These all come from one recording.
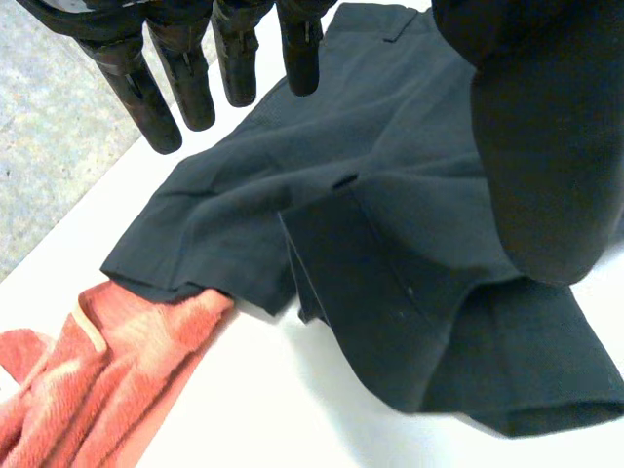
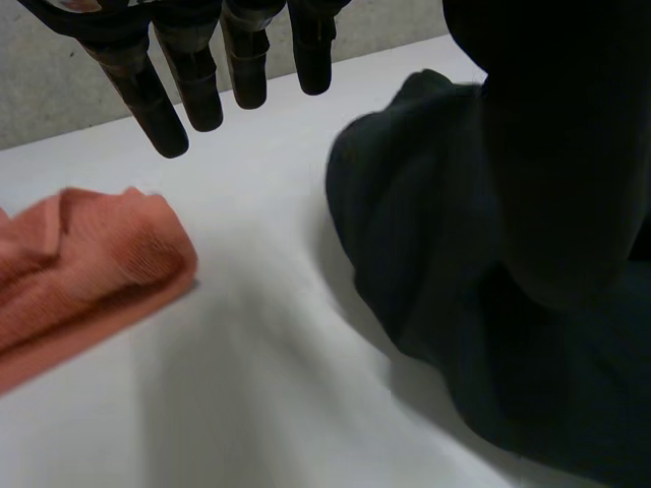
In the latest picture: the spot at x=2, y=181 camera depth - 47 centimetres
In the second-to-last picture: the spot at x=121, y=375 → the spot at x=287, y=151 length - 22 centimetres
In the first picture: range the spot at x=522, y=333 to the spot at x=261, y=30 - 68 centimetres
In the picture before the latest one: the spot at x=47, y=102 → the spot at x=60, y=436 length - 54 centimetres
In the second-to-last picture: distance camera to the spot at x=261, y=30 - 69 centimetres
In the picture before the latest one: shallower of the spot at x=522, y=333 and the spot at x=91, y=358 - the spot at x=522, y=333
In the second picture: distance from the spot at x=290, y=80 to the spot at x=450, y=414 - 62 centimetres
